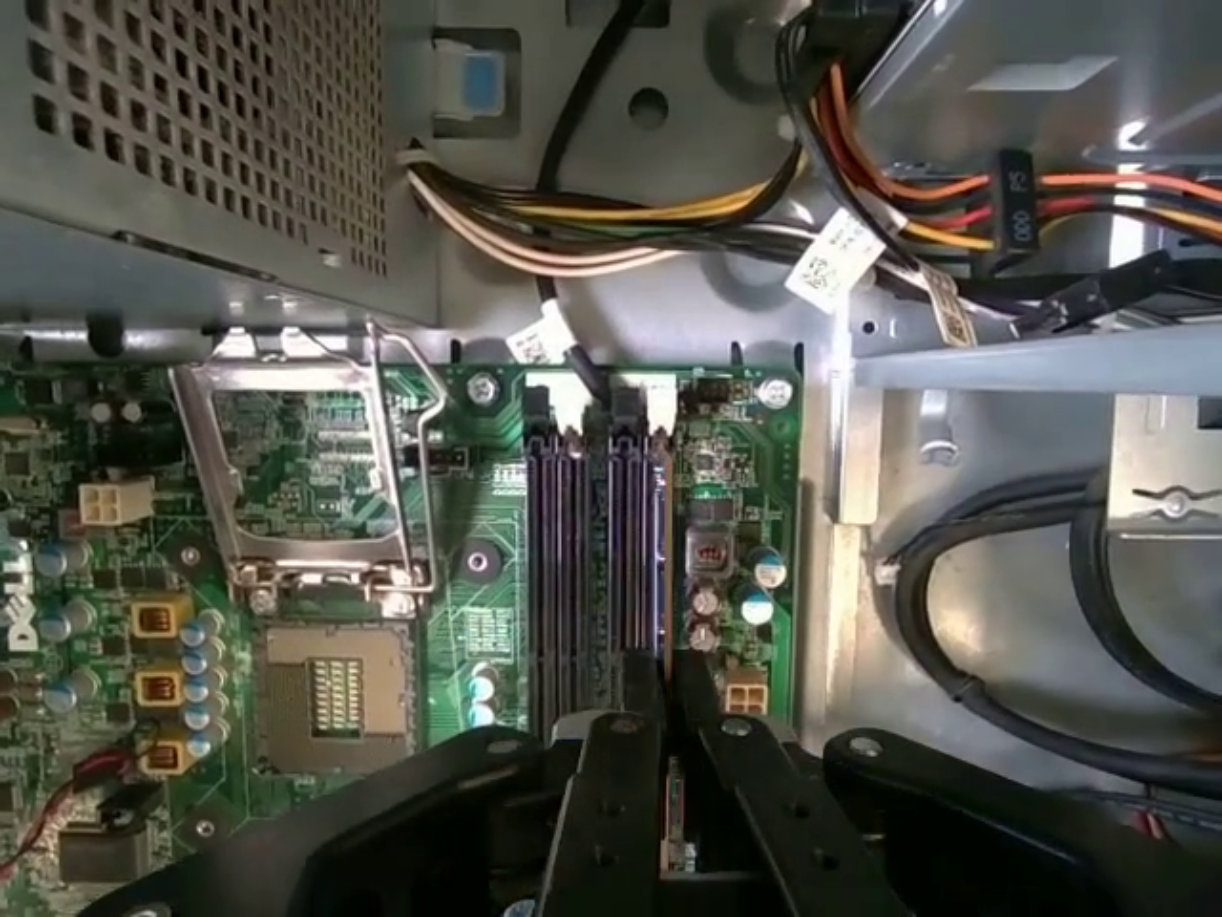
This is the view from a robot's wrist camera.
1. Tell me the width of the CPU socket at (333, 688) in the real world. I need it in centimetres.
4.0 centimeters wide.
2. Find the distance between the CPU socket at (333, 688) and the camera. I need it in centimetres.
It's 19.5 centimeters away.
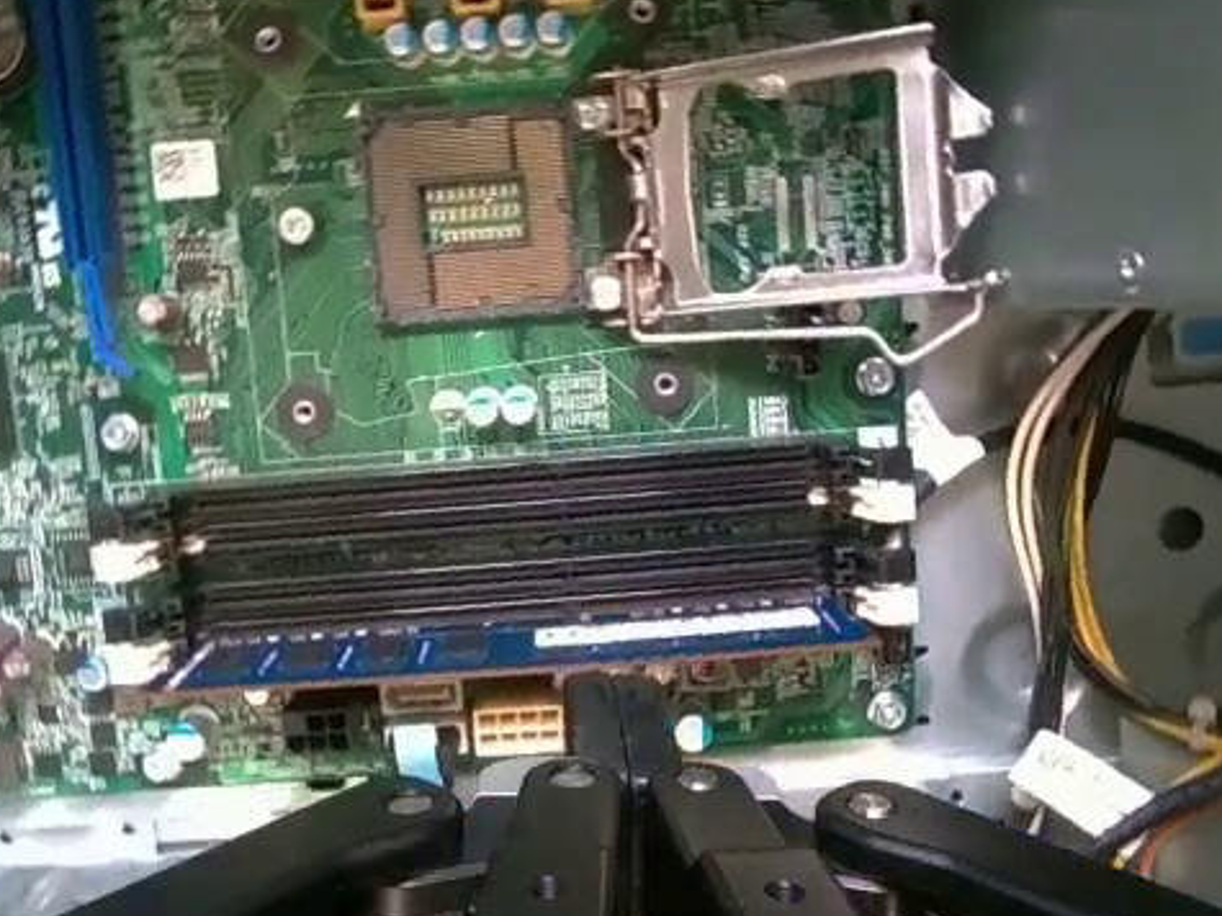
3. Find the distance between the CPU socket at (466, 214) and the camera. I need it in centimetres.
It's 20.5 centimeters away.
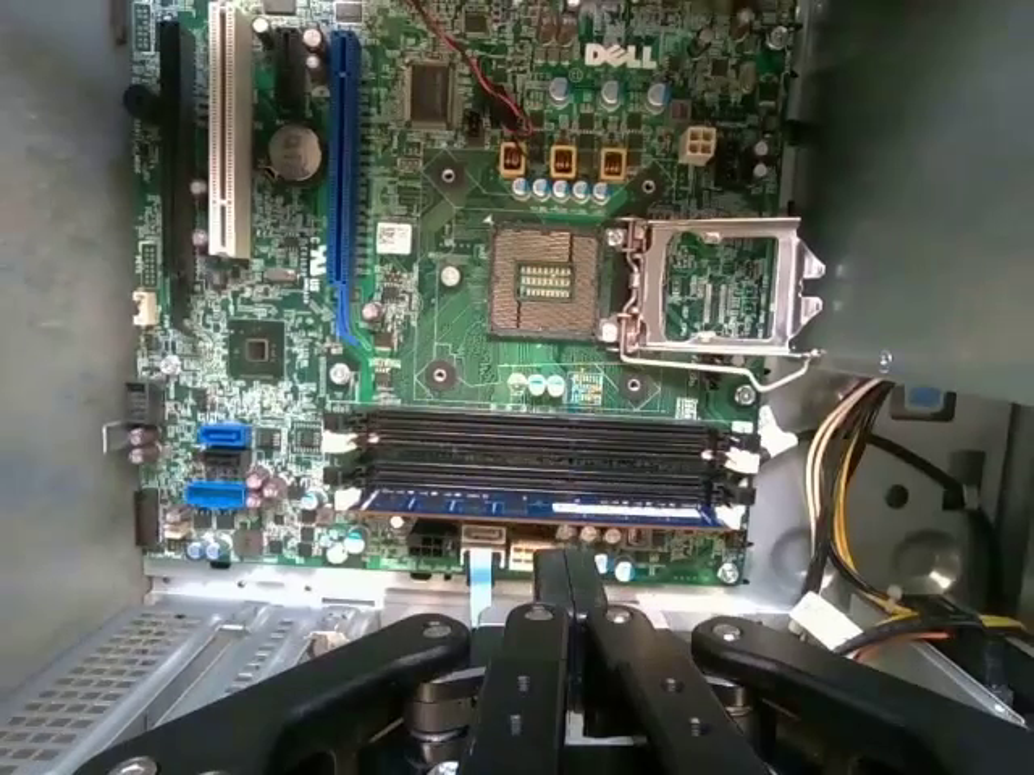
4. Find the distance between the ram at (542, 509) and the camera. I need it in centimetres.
It's 23.2 centimeters away.
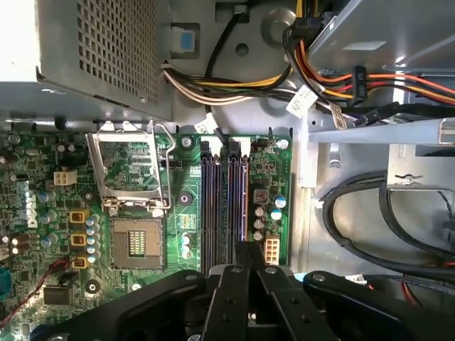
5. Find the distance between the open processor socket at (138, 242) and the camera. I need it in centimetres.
It's 21.9 centimeters away.
